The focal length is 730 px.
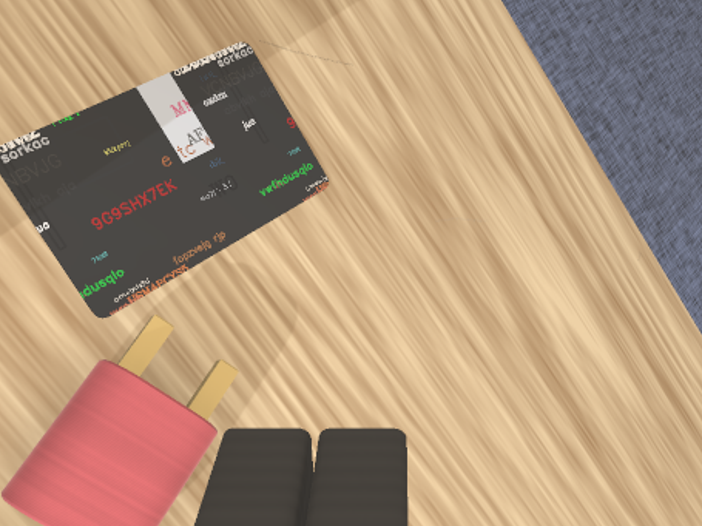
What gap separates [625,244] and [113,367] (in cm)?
21.6

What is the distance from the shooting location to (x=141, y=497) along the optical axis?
0.604ft

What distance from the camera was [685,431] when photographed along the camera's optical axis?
30.8 centimetres

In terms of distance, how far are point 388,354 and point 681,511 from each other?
156 mm

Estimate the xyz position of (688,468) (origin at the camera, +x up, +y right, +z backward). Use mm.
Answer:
(-88, 146, -305)

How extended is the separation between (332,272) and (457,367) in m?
0.058

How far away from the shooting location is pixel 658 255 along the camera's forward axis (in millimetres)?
1554

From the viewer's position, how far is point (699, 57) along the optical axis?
1710mm

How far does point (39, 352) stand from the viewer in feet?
0.664

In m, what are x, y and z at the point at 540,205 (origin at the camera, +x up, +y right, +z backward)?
(0.023, 0.076, -0.289)

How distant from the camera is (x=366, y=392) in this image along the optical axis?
243mm

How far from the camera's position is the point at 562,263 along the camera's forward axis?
0.290 m

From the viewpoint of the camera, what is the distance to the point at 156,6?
0.231 meters
